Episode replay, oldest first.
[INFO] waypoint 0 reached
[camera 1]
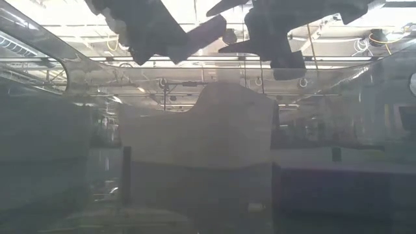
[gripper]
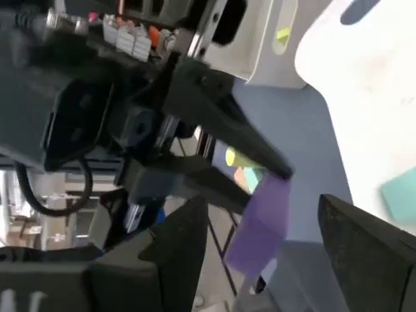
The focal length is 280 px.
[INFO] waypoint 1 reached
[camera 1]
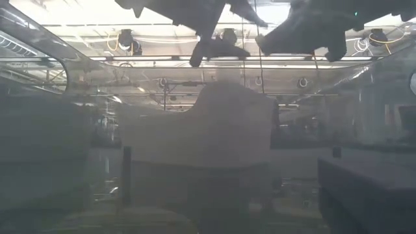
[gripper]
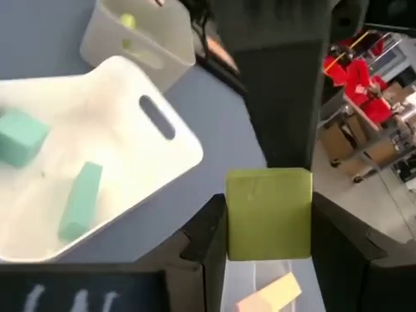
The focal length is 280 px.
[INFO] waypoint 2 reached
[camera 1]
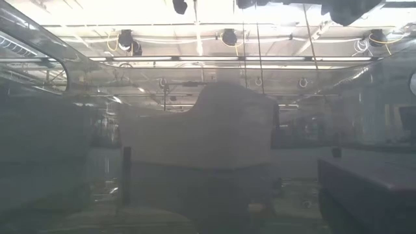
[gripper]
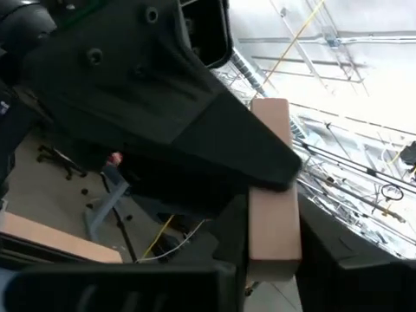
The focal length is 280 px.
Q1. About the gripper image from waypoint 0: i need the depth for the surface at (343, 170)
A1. ~266 millimeters

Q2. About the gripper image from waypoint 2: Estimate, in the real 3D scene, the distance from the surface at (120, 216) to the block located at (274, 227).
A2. ~3437 millimeters

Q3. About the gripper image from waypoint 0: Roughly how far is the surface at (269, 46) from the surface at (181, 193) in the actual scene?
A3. ~188 millimeters

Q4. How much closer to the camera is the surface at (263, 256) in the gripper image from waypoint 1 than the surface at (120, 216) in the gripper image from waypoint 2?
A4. 3202 millimeters

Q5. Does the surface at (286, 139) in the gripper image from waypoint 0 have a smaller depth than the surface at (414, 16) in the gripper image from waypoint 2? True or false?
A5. true

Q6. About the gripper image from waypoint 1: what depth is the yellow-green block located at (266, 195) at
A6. ~91 millimeters

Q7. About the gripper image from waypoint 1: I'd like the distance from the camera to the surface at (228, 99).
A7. ~601 millimeters

